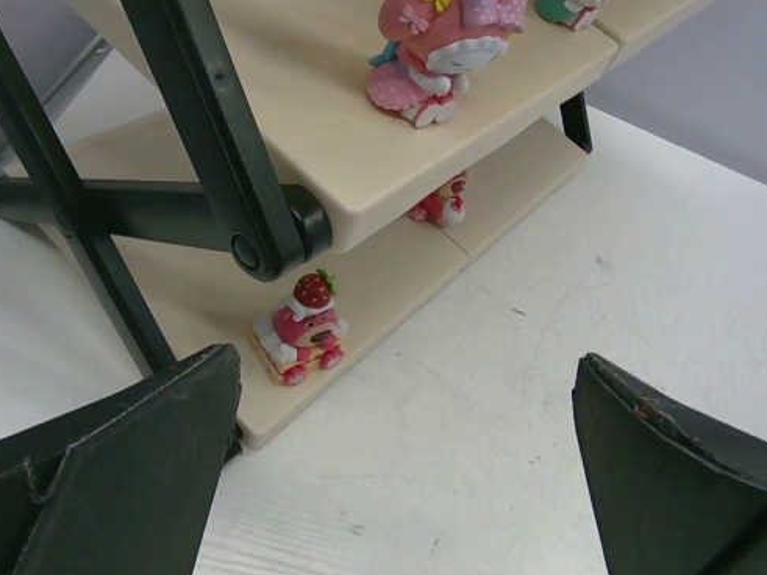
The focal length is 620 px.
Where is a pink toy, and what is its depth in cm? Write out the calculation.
Location: (450, 16)
Endpoints: (385, 2), (474, 68)
Size in pixels = √((474 − 385)² + (68 − 2)²) = 111 px
Physical size ≈ 3.3 cm
Depth = focal length × physical size ÷ size in pixels = 620 × 3.3 ÷ 111 = 18.4 cm
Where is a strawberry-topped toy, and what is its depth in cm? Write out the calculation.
Location: (294, 339)
Endpoints: (256, 351), (335, 312)
Size in pixels = √((335 − 256)² + (351 − 312)²) = 88 px
Physical size ≈ 5.5 cm
Depth = focal length × physical size ÷ size in pixels = 620 × 5.5 ÷ 88 = 38.8 cm
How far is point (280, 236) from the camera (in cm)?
18.5
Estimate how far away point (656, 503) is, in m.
0.096
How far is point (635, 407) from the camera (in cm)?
10.7
